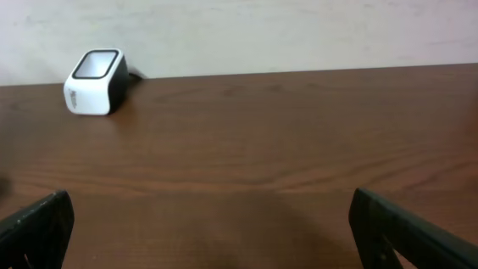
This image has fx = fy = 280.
What left-right shift would put the TCP in line with the scanner at pixel x=97, y=81? Measure in millimetres.

188 mm left

depth of the scanner at pixel x=97, y=81
Measure in millimetres.

459 mm

